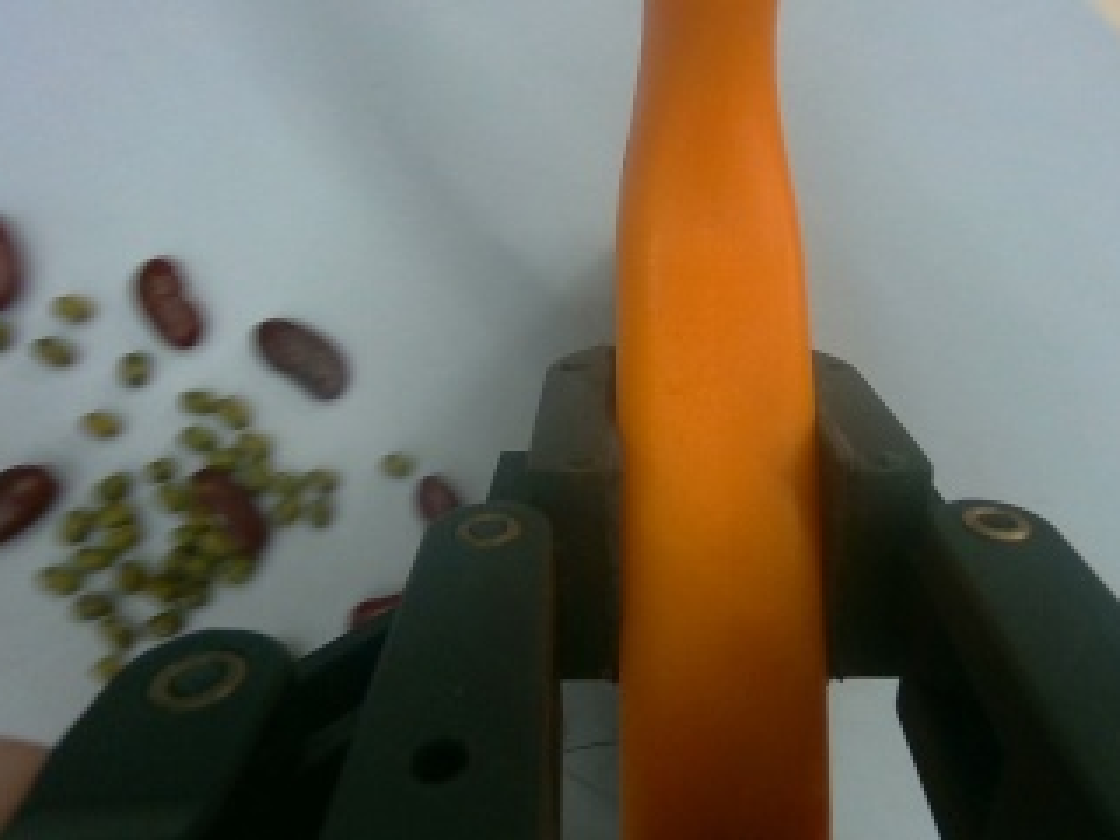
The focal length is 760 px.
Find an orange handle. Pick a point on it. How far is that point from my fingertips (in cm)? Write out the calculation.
Where the fingertips would meet: at (699, 463), depth: about 11.2 cm
Orange handle: at (715, 400), depth: about 8.4 cm
Forward = object depth - fingertip depth = 8.4 - 11.2 = -2.8 cm
Right of the fingertips: about 0.0 cm
Down from the fingertips: about -0.9 cm
Distance = sqrt(forward^2 + right^2 + down^2) = sqrt((-2.8)^2 + 0.0^2 + (-0.9)^2) = 2.9 cm
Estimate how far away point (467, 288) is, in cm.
14.4
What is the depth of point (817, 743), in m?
0.08
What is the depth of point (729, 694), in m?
0.08
